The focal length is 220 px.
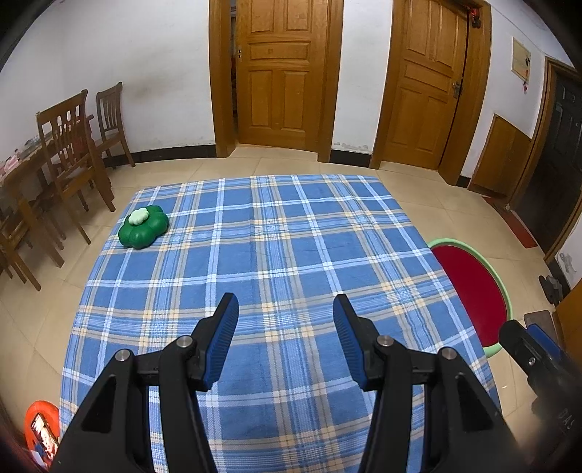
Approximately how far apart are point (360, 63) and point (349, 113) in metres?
0.43

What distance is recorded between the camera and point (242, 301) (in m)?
0.25

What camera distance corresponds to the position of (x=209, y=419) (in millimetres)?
151

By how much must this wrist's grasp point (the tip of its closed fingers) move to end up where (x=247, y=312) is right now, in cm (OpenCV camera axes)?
(-4.6, 4.6, 11.1)

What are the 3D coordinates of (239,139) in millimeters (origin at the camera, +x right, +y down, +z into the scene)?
(-483, -1002, 2018)

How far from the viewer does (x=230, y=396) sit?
0.17 m

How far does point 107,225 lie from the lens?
1189 mm

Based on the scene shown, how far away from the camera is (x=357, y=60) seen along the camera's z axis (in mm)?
1159

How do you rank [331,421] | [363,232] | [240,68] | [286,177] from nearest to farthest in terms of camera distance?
[331,421]
[363,232]
[286,177]
[240,68]

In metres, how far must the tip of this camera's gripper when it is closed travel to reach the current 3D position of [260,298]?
0.13

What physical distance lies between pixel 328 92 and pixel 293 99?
15.26 inches

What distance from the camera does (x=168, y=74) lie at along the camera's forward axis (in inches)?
49.79

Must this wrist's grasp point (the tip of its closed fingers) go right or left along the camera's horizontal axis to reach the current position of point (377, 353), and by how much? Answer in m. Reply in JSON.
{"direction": "right", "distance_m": 0.034}

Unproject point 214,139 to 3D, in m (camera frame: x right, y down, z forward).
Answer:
(-0.645, -0.880, 1.728)

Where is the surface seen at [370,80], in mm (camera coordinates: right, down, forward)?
(608, -1178, 1257)

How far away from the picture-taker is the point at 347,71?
123.3 centimetres

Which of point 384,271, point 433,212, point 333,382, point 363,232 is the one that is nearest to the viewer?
point 333,382

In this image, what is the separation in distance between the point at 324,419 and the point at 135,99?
2.39 meters

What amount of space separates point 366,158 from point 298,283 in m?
1.76

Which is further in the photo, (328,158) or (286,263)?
(328,158)

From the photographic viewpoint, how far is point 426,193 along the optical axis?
5.094ft

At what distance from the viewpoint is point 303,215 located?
0.37 metres

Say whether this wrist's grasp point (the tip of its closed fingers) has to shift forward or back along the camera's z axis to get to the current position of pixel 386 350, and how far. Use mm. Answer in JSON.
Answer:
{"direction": "back", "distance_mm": 60}

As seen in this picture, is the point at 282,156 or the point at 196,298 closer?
the point at 196,298

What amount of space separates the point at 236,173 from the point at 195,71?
0.95 metres

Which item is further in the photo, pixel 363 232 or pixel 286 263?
pixel 363 232

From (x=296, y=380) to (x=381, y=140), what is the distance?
1875 millimetres
